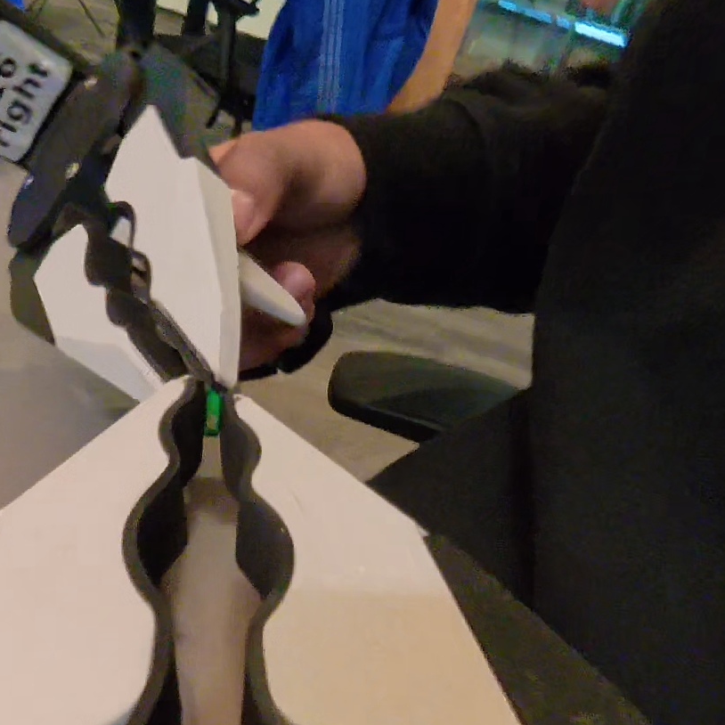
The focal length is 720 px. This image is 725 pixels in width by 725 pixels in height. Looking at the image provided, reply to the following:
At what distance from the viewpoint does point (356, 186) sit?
29.1 cm

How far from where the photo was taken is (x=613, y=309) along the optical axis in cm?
23.3

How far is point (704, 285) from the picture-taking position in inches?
8.15

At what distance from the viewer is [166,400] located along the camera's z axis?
123 mm

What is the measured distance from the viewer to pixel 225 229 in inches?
6.95

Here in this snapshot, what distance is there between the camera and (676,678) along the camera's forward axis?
169 millimetres

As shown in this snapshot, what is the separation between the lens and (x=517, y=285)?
0.356 m

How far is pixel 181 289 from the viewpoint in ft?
0.529

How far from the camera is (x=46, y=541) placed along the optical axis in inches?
3.34
